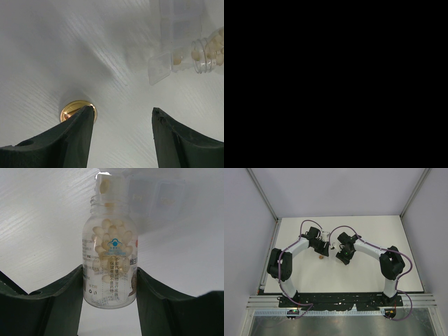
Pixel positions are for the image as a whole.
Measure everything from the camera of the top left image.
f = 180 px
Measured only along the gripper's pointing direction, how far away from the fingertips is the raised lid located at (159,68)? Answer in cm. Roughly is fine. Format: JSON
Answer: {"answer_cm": 7}
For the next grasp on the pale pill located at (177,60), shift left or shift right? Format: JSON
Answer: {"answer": "right"}
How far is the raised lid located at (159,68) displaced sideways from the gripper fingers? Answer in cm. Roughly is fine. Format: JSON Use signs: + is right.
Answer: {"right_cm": 4}
